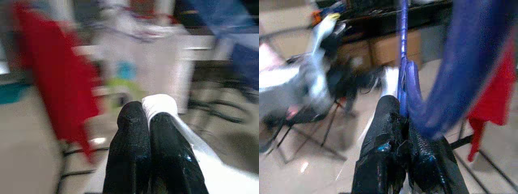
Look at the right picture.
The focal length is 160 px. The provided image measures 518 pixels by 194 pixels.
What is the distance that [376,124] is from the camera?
71mm

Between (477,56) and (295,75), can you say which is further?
(295,75)

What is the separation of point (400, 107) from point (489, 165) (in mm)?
1046

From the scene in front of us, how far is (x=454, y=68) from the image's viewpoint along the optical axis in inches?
2.39

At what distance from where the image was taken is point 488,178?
84.5 cm

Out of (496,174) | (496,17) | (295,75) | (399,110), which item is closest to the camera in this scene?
(496,17)

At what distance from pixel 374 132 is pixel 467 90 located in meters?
0.039

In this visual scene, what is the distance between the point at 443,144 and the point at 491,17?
4.8 cm

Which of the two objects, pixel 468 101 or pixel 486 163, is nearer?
pixel 468 101

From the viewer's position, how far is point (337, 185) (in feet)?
2.972

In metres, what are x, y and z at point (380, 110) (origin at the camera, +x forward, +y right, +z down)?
(0.082, -0.004, 0.008)

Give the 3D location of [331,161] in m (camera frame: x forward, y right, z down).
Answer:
(1.020, -0.349, 0.412)

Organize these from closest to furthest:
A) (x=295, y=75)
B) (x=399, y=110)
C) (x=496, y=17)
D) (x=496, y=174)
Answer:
1. (x=496, y=17)
2. (x=399, y=110)
3. (x=295, y=75)
4. (x=496, y=174)

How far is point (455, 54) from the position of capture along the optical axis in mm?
61

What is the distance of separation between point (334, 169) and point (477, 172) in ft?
2.628

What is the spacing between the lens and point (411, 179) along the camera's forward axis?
6.1 cm

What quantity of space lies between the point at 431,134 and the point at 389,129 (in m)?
0.017

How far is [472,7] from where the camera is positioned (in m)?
0.054

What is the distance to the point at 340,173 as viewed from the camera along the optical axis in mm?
952

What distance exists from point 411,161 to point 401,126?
0.015m

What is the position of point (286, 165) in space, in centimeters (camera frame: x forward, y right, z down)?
(103.4, -64.2, 44.6)

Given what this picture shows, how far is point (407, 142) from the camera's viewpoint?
66mm
